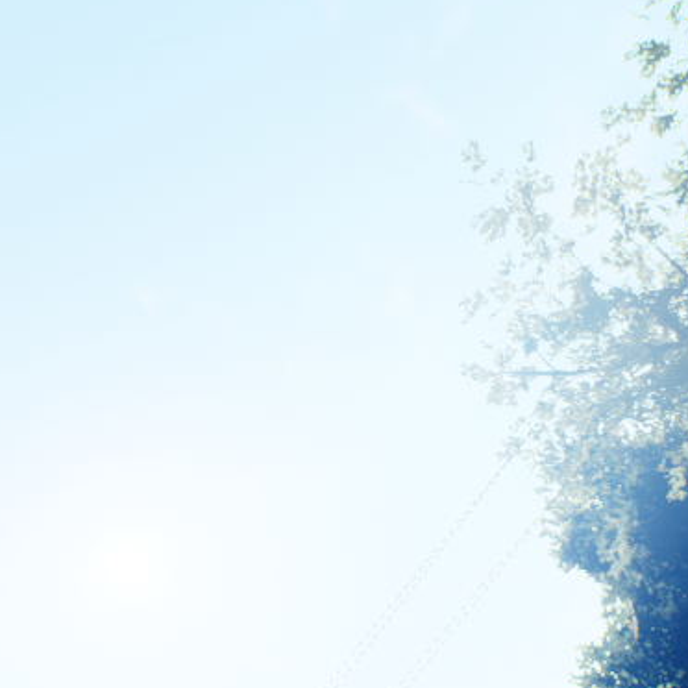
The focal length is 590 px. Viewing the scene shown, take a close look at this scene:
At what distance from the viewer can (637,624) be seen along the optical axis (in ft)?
113

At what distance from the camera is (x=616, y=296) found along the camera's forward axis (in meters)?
18.3

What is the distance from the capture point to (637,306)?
59.7 feet

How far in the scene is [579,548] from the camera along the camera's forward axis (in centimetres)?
4268

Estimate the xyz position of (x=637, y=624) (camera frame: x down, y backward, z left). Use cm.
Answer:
(1778, -3439, -1870)

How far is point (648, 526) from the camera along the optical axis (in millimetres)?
34107

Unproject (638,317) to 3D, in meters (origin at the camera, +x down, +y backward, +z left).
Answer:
(-0.78, -18.72, -9.69)

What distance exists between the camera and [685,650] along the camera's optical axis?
112 feet

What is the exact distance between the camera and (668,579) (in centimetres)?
3478

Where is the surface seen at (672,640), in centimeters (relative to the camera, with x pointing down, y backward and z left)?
(1861, -3374, -2069)

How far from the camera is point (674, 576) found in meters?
34.8

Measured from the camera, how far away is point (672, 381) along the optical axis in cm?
1733
